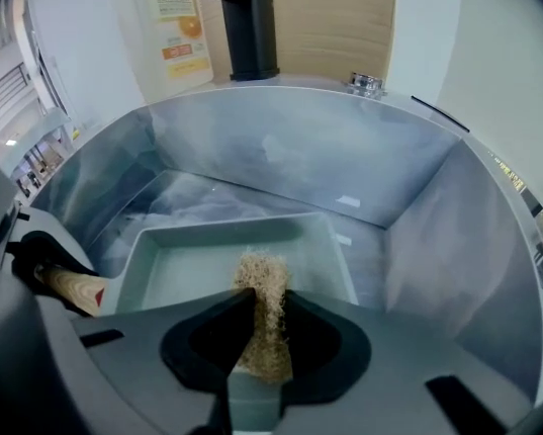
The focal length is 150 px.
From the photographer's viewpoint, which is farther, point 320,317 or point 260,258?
point 260,258

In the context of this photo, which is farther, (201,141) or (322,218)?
(201,141)

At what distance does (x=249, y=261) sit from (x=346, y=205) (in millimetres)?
127

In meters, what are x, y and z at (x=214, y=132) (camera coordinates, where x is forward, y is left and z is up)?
(0.161, 0.067, 0.101)

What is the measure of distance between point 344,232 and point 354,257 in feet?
0.106

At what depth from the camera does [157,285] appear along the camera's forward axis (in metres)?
0.135

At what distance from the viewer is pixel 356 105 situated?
0.088m

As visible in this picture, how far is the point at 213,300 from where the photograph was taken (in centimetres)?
7.6

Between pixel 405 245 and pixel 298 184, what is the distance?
130 millimetres

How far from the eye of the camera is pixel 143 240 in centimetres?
13.7

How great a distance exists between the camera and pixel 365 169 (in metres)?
0.124

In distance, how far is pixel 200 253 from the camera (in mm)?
160

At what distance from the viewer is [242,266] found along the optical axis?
120 millimetres

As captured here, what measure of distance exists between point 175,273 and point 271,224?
11.8 centimetres

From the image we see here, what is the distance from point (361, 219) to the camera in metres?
0.172

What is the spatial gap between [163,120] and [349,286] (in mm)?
296

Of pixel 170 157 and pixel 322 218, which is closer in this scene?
pixel 322 218

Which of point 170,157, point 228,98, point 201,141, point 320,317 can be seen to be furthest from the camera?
point 170,157

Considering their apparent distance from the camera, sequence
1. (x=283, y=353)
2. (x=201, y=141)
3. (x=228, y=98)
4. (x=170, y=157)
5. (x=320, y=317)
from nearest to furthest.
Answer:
(x=320, y=317) → (x=283, y=353) → (x=228, y=98) → (x=201, y=141) → (x=170, y=157)

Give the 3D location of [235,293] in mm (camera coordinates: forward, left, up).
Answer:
(92, 24, -50)

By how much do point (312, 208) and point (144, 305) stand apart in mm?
225

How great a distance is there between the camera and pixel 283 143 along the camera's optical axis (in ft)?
0.460

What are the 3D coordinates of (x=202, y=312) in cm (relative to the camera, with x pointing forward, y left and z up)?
(6.2, 3.2, -4.5)
